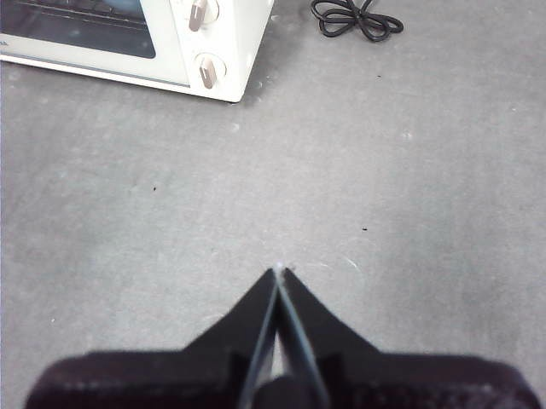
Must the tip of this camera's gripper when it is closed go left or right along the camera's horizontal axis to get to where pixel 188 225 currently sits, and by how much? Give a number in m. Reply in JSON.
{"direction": "left", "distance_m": 0.101}

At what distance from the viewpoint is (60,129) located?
481 mm

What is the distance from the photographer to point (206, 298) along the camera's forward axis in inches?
15.42

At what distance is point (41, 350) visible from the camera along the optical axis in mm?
362

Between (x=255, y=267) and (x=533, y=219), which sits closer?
(x=255, y=267)

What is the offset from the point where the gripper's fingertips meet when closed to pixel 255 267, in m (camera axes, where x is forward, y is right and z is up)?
(0.275, -0.026, -0.043)

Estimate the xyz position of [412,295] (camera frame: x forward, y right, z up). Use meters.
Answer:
(0.400, 0.137, -0.096)

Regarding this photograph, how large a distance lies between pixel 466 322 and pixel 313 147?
0.845 feet

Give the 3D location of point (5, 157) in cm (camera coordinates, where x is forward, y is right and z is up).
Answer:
(45.9, -32.7, 5.5)

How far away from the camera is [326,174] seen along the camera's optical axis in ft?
1.531

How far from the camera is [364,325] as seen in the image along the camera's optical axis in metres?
0.385

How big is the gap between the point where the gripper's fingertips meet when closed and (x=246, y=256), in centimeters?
28.4

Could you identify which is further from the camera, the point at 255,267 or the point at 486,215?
the point at 486,215

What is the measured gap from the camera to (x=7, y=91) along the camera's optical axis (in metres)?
0.506

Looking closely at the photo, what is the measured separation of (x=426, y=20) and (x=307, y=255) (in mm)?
438

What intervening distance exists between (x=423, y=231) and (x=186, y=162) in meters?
0.289

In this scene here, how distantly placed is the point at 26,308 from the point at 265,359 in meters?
0.378

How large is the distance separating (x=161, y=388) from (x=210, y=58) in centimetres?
41.7

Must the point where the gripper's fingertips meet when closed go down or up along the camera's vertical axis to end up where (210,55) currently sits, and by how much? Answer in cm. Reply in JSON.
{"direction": "up", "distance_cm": 18.6}

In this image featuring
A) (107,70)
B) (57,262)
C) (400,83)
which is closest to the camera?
(57,262)

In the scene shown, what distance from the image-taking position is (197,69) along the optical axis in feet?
1.442

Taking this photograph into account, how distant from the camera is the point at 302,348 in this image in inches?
3.30

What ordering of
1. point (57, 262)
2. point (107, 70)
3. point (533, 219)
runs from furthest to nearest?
point (107, 70) > point (533, 219) > point (57, 262)

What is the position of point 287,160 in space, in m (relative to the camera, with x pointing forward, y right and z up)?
(0.475, 0.009, 0.053)

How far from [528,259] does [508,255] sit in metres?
0.022

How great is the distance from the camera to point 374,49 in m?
0.571

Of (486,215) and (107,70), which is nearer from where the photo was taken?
(486,215)
